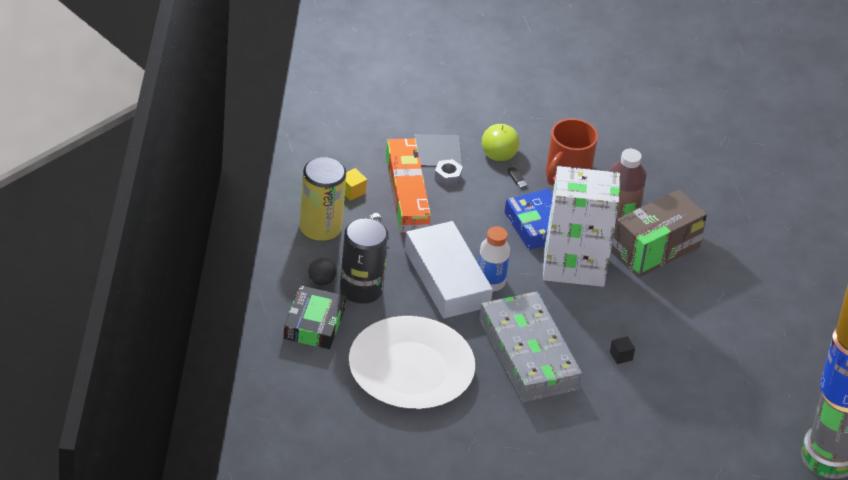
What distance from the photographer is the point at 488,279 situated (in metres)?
4.500

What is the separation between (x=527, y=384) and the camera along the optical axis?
4333mm

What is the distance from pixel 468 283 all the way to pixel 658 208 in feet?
1.091

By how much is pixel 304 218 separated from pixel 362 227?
155 millimetres

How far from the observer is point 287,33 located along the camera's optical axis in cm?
629.5

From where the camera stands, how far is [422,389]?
14.285ft

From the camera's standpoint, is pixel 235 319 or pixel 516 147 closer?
pixel 516 147

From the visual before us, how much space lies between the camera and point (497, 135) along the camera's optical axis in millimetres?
4691

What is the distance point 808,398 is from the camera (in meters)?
4.410

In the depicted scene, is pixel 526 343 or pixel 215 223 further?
pixel 215 223

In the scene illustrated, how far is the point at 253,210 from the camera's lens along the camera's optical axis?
5.901 meters

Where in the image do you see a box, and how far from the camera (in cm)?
(407, 184), 461.8 cm

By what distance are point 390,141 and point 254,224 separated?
4.022ft

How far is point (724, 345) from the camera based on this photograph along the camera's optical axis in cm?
447.5

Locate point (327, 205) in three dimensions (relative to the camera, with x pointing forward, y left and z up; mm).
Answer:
(4507, 147, 52)

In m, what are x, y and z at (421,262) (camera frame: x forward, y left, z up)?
(4.504, 0.004, -0.034)

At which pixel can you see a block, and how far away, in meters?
(622,350), 4.413 meters

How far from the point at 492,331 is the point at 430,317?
0.341 feet
